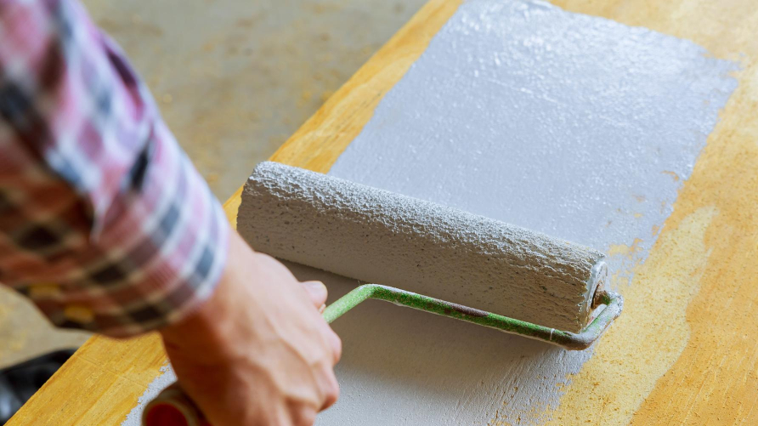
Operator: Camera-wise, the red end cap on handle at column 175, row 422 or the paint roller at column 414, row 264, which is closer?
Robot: red end cap on handle
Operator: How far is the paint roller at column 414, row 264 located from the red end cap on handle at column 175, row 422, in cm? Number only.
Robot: 23.4
